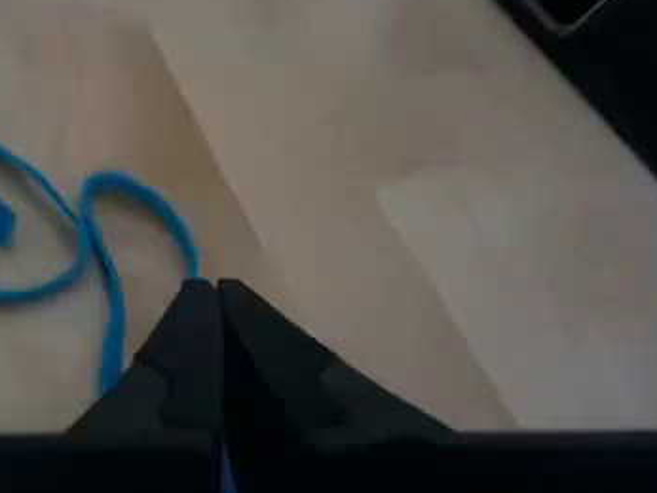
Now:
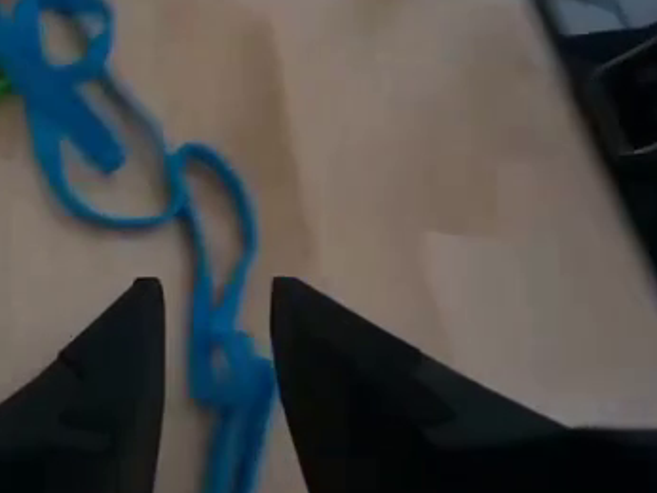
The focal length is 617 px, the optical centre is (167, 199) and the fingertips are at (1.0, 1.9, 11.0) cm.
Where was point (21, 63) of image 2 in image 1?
out of view
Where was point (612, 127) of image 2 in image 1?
[537, 16]
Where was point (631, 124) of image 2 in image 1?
[554, 4]
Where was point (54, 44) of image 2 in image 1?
out of view
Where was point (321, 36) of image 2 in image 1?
[207, 20]
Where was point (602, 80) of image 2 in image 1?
out of view
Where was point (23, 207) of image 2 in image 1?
out of view
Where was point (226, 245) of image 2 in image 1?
[158, 272]
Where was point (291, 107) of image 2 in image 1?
[193, 101]
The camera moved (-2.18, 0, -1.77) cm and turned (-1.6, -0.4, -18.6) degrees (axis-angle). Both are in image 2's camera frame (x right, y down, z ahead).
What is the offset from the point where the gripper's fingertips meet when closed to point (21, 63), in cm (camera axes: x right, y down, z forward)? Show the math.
Match in image 1: out of view, so can't triangulate
Depth: about 15.6 cm
Right of the camera = (x - centre x) * depth / focal length = (21 - 167) * 15.6 / 617 = -3.7 cm
Down from the camera = (y - centre y) * depth / focal length = (63 - 199) * 15.6 / 617 = -3.4 cm
From the fingertips = (right, down, depth) - fingertips = (-3.7, -3.4, 15.6) - (1.0, 1.9, 11.0) = (-4.7, -5.3, 4.6) cm
Between the fingers? no
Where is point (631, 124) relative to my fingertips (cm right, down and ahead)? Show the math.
Match in image 1: (554, 4)
Lens distortion: small
Corrected for the turn = (554, 4) rotated by (1.6, 0.4, 18.6) degrees = (608, 121)
Parallax in x = 608 - 631 = -23 px
Pixels from centre = 608 - 167 = 441 px
Depth = (focal length * move right - pixels from centre * move ahead) / parallax = (617 * (-2.18) - 441 * (-1.77)) / (-23) = (-1345.06 - (-780.57)) / (-23) = -564.49 / (-23) = 24.5 cm
Right of the camera: about 18.6 cm
Down from the camera: about -3.0 cm
From the fingertips = (right, down, depth) - fingertips = (18.6, -3.0, 24.5) - (1.0, 1.9, 11.0) = (17.6, -4.9, 13.5) cm
Between the fingers? no
